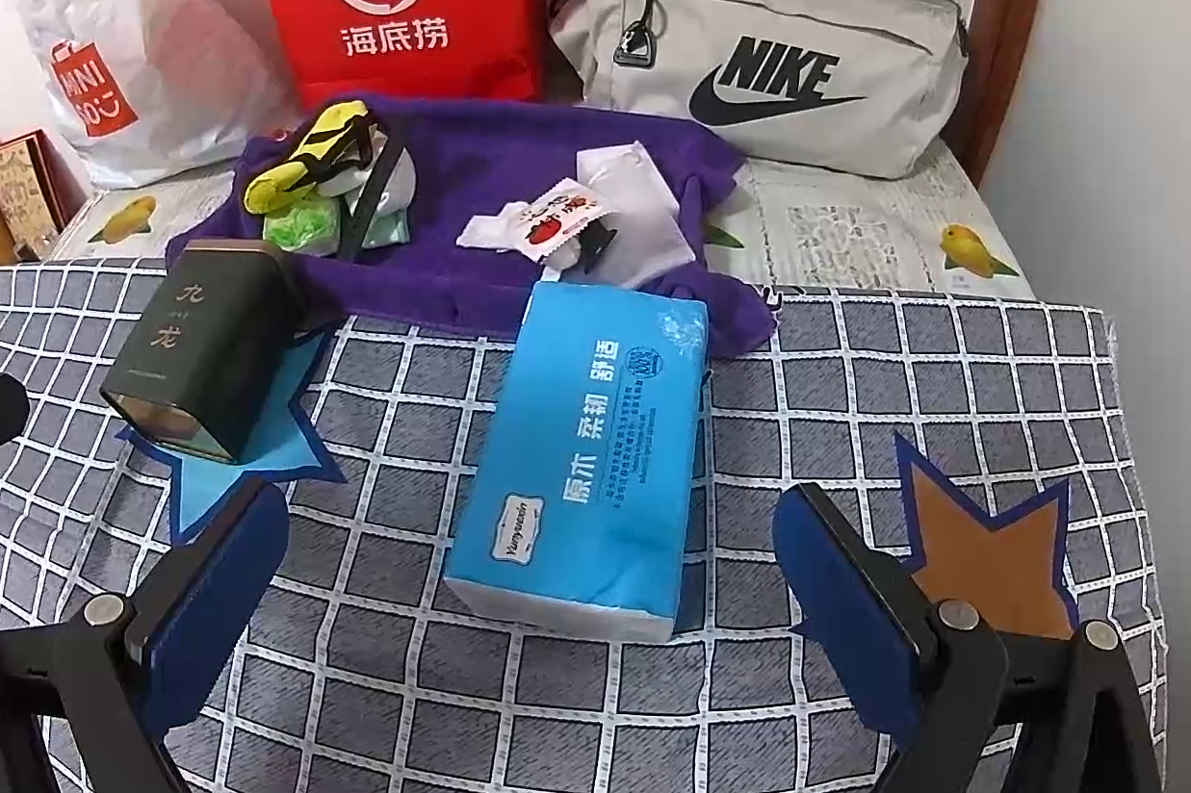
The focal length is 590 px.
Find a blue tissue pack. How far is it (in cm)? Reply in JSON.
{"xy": [585, 450], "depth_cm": 23.0}
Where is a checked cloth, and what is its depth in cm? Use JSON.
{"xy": [423, 721], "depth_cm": 20.9}
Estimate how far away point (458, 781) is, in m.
0.191
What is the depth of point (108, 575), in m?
0.250
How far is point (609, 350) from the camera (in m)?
0.260
